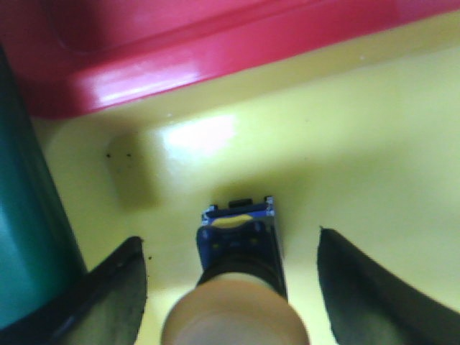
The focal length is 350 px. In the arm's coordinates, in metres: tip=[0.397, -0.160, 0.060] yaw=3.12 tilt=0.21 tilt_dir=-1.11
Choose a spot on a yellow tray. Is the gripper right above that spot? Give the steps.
Yellow tray: at (343, 129)
Going straight down, the gripper lands at: (236, 261)
Error right in the image ≈ 0.042 m
Error up in the image ≈ 0.039 m
Image right, in the arm's axes = (cos(yaw), sin(yaw)) = (cos(3.12), sin(3.12)) = (-1.000, 0.022)
Image up, in the arm's axes = (-sin(yaw), cos(yaw)) = (-0.022, -1.000)
Move = error right · image right + error up · image up = 0.042 · (-1.000, 0.022) + 0.039 · (-0.022, -1.000) = (-0.043, -0.038) m
Target = tip + move = (0.397, -0.160) + (-0.043, -0.038) = (0.354, -0.198) m
Distance to move = √((-0.043)² + (-0.038)²) = 0.057 m
Lined up (within 0.02 m)? 0.057 ≥ 0.02, so no
